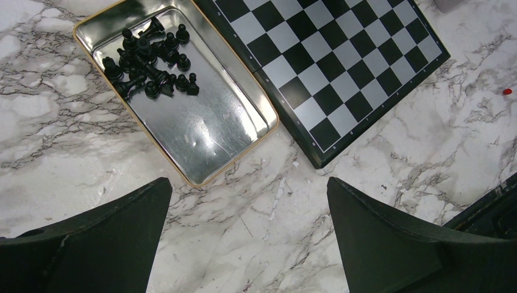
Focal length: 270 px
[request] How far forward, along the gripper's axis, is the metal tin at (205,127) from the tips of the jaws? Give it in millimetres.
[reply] 136mm
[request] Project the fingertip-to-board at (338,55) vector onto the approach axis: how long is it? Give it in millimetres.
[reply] 235mm
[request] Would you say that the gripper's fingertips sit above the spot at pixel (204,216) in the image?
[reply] Yes
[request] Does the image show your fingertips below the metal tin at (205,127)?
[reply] Yes
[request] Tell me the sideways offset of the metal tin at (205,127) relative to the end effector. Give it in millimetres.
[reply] Left 56mm
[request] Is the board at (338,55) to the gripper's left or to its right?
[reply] Right
